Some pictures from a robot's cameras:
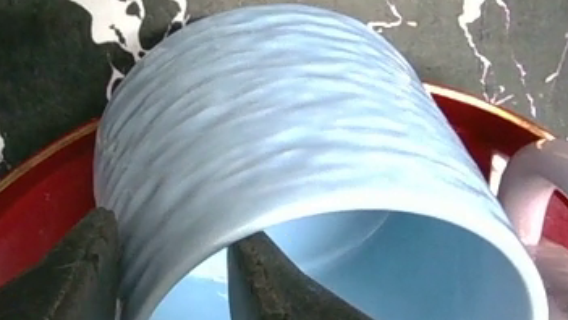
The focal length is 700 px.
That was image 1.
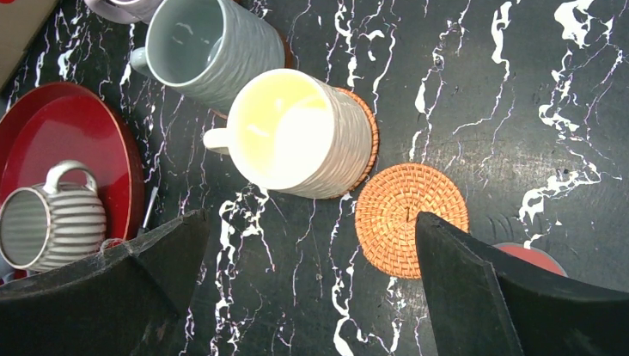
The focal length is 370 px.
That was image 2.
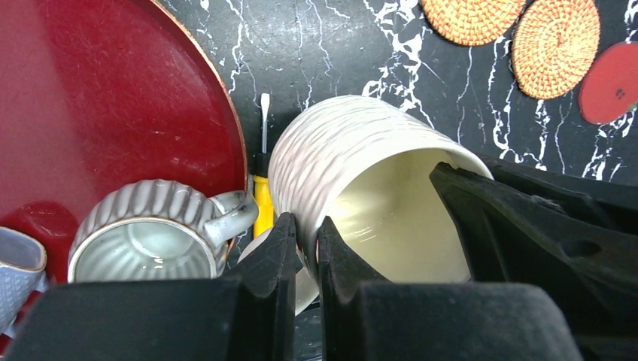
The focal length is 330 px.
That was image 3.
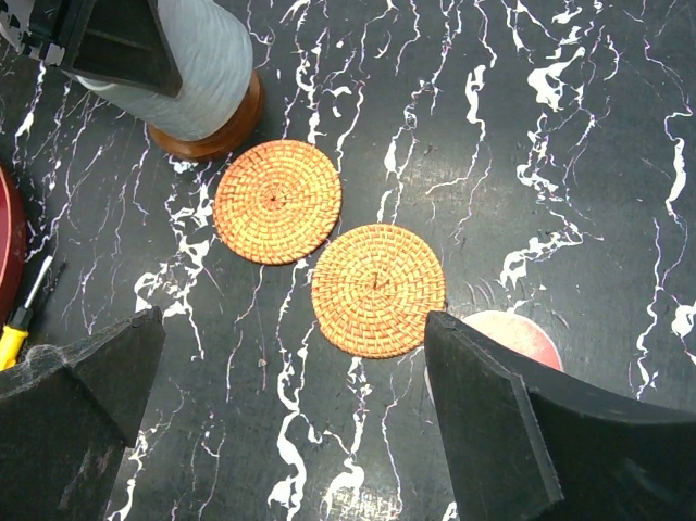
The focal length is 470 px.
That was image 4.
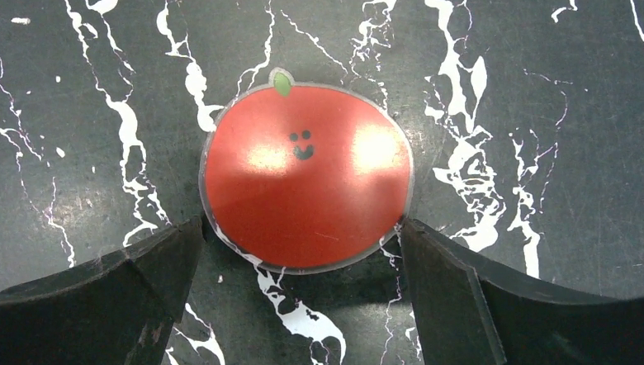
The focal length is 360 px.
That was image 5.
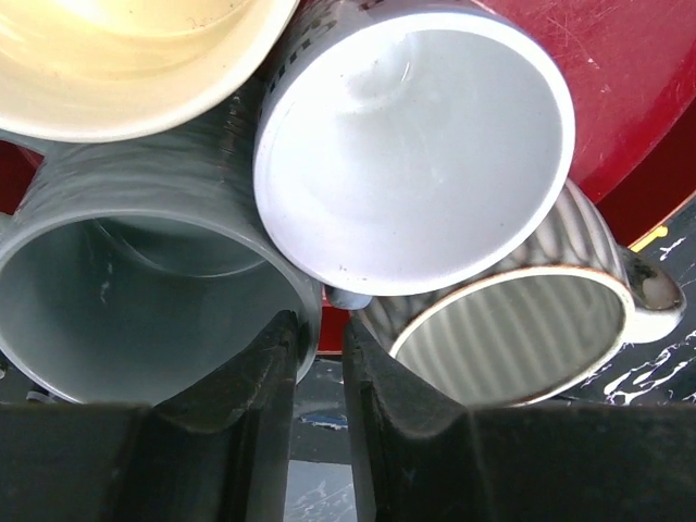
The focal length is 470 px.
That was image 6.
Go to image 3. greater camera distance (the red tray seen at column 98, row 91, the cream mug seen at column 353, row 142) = The red tray.
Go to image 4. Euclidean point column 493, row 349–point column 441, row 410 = 3.3 centimeters.
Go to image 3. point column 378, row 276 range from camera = 8.1 centimeters.
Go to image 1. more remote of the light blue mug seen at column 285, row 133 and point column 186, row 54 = Point column 186, row 54.
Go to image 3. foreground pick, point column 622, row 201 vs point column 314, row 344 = Point column 622, row 201.
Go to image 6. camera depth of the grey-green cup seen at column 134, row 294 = 17.3 centimeters.
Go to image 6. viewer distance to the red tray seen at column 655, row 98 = 19.5 centimeters.
